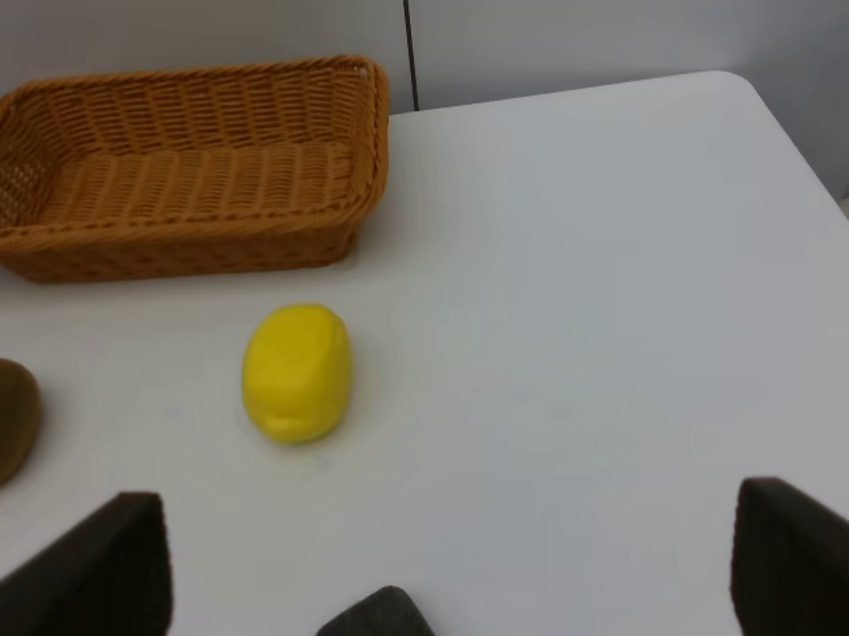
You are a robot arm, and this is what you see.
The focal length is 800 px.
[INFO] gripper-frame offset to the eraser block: left 2 cm, down 19 cm and forward 19 cm
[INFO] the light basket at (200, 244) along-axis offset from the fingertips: 40 cm
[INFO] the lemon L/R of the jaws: left
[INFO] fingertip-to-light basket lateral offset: left 15 cm
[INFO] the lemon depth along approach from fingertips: 28 cm
